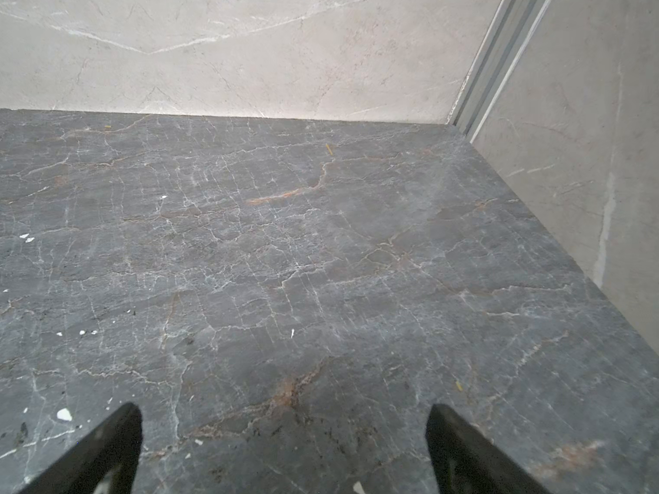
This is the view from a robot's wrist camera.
Of the two, pixel (355, 296) and pixel (430, 192), the one nearest the camera is pixel (355, 296).
How much farther pixel (586, 77) is than pixel (521, 280) from the camera: 8 centimeters.
Measured in 3D, the distance from pixel (355, 296) to pixel (475, 381) is 9 centimeters.
From the camera, pixel (388, 197) is more distant than pixel (475, 381) by 11 centimeters.
Pixel (114, 165) has a depth from the camera of 28 centimeters.
